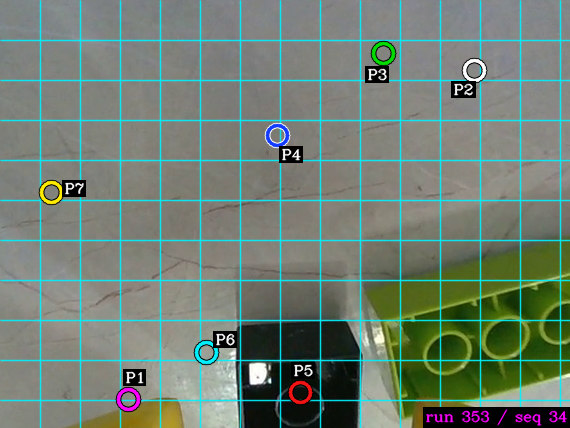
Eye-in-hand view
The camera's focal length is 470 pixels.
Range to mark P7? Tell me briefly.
123mm or so.
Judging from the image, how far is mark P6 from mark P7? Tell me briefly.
Roughly 61mm in a straight line.
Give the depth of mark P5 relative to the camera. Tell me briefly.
Somewhere near 119mm.
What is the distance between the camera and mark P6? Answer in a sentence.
Mark P6 sits about 138mm away.
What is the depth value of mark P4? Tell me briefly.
Roughly 125mm from the viewpoint.
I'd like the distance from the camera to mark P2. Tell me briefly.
Somewhere near 125mm.
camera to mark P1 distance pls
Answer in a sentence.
The depth is 139mm.
